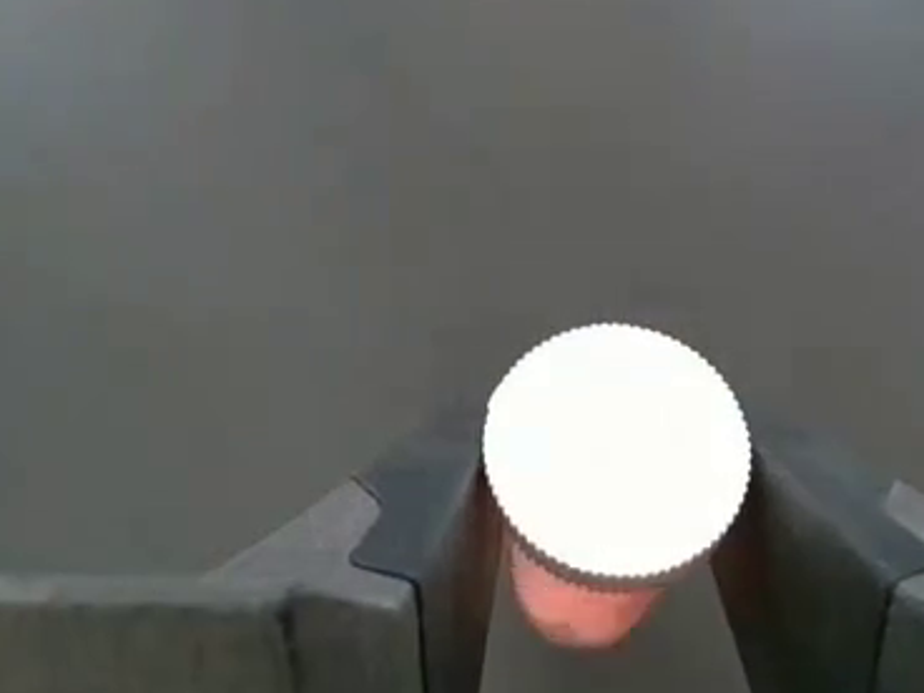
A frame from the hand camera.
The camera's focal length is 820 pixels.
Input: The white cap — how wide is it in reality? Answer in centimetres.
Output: 2.8 centimeters
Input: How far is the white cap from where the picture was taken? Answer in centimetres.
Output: 8.9 centimeters
